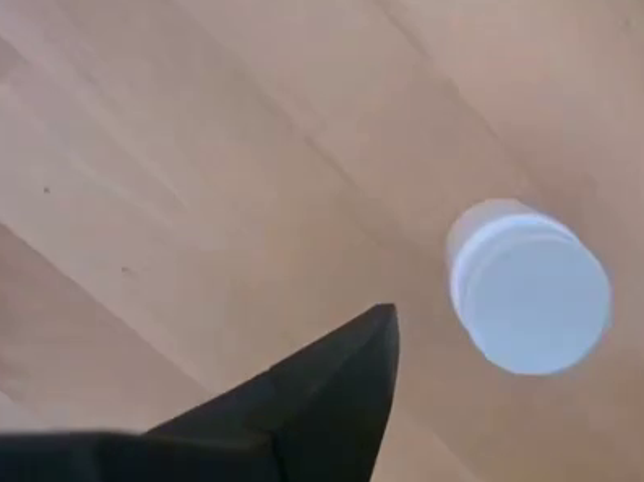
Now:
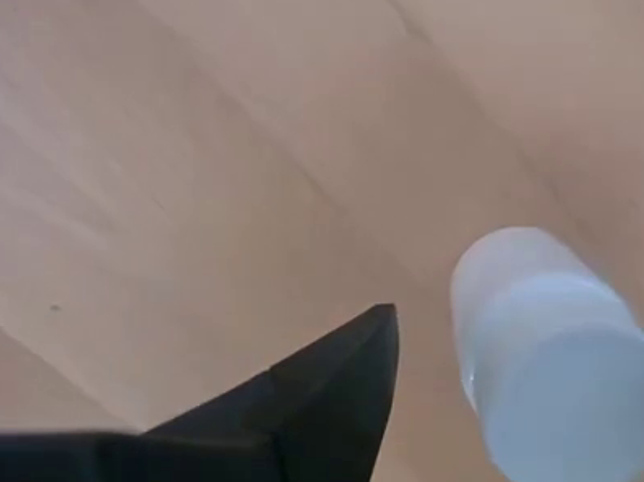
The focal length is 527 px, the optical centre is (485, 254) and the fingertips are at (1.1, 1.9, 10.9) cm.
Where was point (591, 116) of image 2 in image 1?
[554, 112]
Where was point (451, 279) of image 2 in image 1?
[446, 242]
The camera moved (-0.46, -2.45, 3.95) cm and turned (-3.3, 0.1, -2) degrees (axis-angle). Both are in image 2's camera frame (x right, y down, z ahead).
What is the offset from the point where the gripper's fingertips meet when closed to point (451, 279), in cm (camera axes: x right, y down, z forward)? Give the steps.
In image 1: (446, 242)
Lens distortion: small
Corrected for the turn = (446, 242) rotated by (3.3, -0.1, 2) degrees = (446, 210)
Shift in y = 210 − 279 = -69 px
Pixels from centre = 210 − 254 = -44 px
Depth = (focal length × move down − pixels from centre × move ahead) / shift = (527 × (-2.45) − (-44) × 3.95) / (-69) = (-1291.15 − (-173.8)) / (-69) = -1117.35 / (-69) = 16.2 cm
Right of the camera = (x − centre x) × depth / focal length = (451 − 485) × 16.2 / 527 = -1.0 cm
Down from the camera = (y − centre y) × depth / focal length = (279 − 254) × 16.2 / 527 = 0.8 cm
Offset = (right, down, depth) − fingertips = (-1.0, 0.8, 16.2) − (1.1, 1.9, 10.9) = (-2.1, -1.1, 5.3) cm
Is that point where the fingertips would close? no
